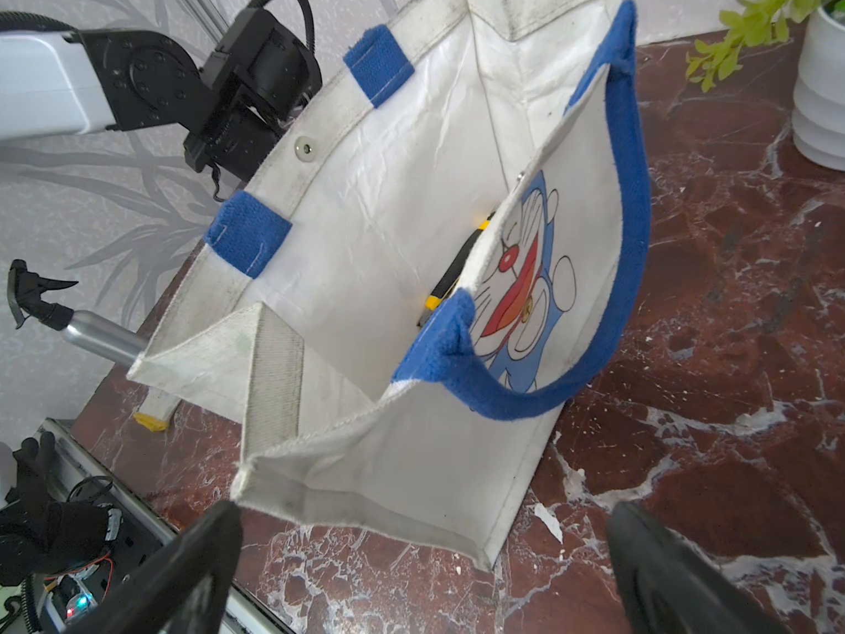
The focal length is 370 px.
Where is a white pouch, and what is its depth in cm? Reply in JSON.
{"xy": [475, 117], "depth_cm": 31.6}
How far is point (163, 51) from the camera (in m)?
0.28
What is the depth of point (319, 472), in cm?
14.7
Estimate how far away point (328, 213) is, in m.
0.26
